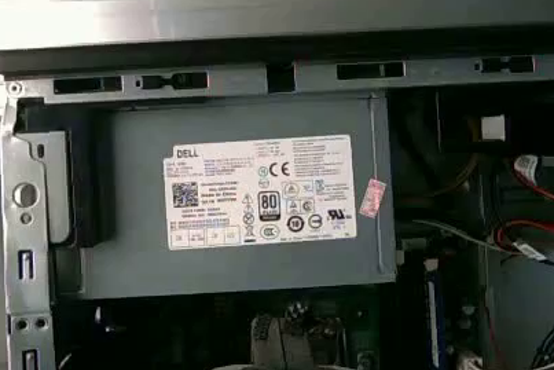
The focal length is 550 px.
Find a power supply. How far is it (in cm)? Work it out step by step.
Location: (235, 194)
Endpoints: (105, 202), (366, 188)
Size in the image = sqrt((366 - 105)^2 + (202 - 188)^2) = 261 px
Physical size: about 10.6 cm
Depth = focal length * physical size / size in the image = 550 * 10.6 / 261 = 22.3 cm
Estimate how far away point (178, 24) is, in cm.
38.1
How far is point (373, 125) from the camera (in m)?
0.23
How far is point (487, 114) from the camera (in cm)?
23.8
